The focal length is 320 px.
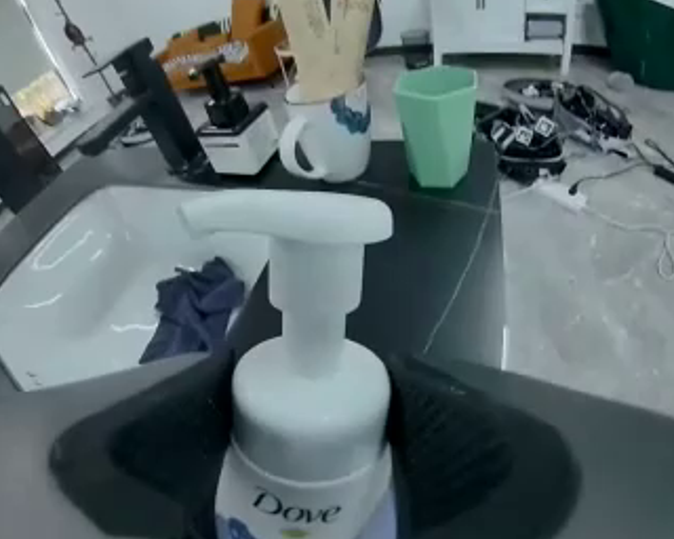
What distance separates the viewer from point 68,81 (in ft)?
8.430

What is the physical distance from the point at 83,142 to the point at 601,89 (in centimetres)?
252.2

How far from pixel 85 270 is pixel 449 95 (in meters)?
0.579

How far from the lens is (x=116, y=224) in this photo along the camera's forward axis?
48.4 cm

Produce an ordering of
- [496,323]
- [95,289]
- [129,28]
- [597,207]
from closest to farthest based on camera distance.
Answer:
[496,323] → [95,289] → [597,207] → [129,28]

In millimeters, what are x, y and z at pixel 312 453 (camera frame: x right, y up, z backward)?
(-6, -50, -84)

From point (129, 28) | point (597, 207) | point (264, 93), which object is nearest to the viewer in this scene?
point (597, 207)

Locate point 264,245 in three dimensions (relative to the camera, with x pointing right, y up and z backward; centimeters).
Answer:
(-8.5, 2.7, -36.7)

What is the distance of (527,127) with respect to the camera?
4.100ft

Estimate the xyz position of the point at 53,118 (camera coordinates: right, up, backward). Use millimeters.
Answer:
(-3252, 1553, -2563)

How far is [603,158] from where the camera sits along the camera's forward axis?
1.194 m

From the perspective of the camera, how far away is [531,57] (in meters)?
1.857

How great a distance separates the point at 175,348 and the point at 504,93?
6.666 ft

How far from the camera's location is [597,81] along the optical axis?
61.28 inches

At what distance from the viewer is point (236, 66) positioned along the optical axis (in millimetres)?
2326

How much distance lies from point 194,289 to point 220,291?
4.8cm

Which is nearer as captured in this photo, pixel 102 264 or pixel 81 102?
pixel 102 264

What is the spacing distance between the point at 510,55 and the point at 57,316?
2.895m

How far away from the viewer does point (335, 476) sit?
0.291 ft

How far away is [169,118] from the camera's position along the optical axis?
35.0 cm

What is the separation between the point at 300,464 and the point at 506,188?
1.407m

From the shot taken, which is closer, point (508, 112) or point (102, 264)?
point (102, 264)
